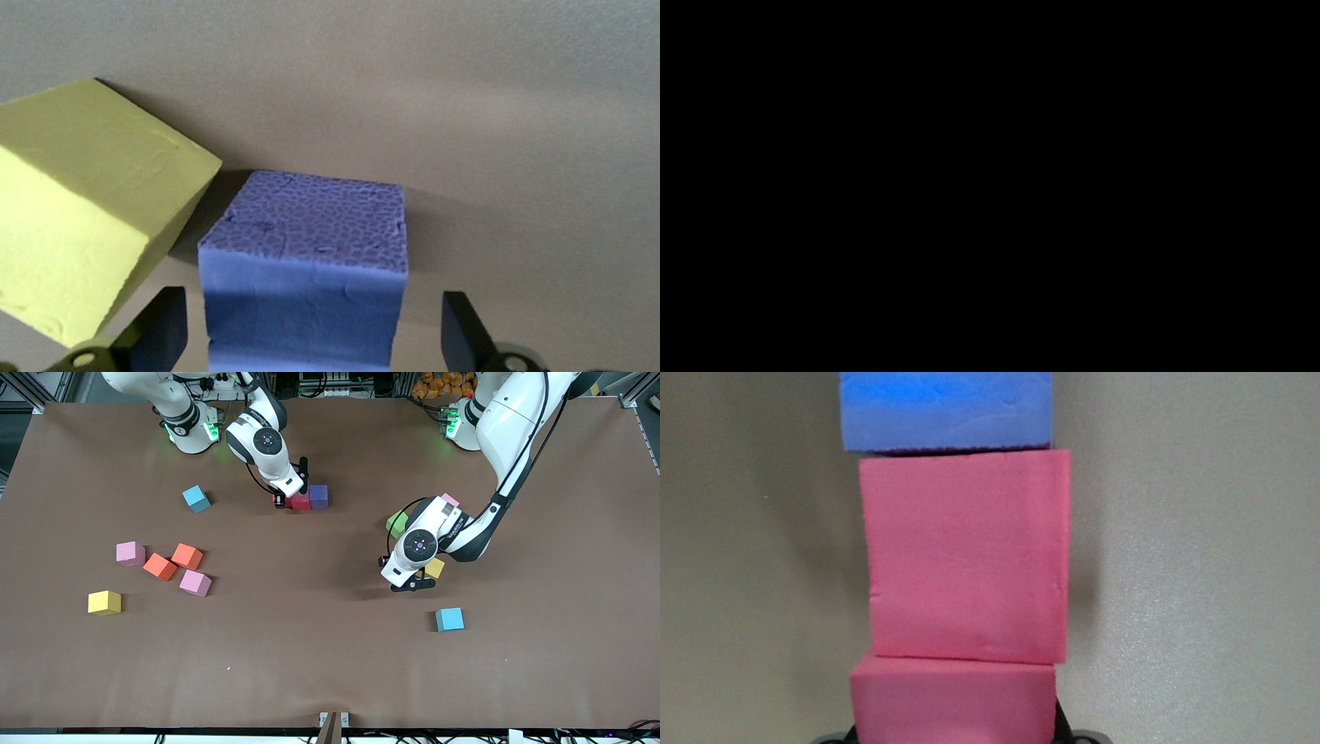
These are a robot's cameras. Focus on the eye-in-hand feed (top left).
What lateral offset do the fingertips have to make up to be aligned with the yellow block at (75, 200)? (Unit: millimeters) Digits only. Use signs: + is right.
-67
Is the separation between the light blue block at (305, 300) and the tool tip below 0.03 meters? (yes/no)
no
